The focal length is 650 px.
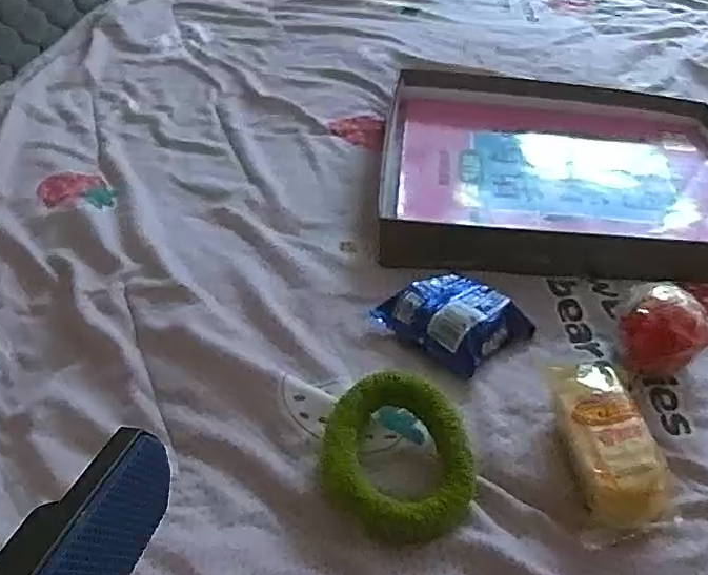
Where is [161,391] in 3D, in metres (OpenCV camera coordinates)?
(-0.103, 0.056, 0.334)

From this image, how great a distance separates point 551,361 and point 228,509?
0.649 ft

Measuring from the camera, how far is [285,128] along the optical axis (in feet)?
1.805

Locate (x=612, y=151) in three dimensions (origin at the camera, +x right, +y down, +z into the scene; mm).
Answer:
(225, -118, 528)

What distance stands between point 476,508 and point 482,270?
18.3 cm

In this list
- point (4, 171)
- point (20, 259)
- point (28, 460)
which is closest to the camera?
point (28, 460)

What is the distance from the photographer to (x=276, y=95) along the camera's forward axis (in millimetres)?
589

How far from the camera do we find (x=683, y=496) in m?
0.276

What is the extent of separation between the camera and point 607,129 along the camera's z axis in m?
0.557

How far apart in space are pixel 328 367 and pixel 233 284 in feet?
0.295

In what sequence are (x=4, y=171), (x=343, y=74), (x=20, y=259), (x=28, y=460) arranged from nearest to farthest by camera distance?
(x=28, y=460) → (x=20, y=259) → (x=4, y=171) → (x=343, y=74)

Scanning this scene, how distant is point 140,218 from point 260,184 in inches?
3.83

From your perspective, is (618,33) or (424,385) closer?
(424,385)

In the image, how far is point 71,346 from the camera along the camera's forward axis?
1.168 ft

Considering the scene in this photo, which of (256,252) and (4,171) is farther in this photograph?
(4,171)

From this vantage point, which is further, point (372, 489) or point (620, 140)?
point (620, 140)

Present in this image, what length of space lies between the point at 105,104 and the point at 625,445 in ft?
1.737

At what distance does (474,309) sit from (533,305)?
0.195 feet

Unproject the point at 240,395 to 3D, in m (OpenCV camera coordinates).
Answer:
(-0.059, 0.056, 0.331)

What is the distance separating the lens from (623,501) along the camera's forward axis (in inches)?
10.17

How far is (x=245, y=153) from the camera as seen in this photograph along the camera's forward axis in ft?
1.697

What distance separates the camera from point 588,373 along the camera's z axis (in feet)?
1.037

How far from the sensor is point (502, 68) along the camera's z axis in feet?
2.065
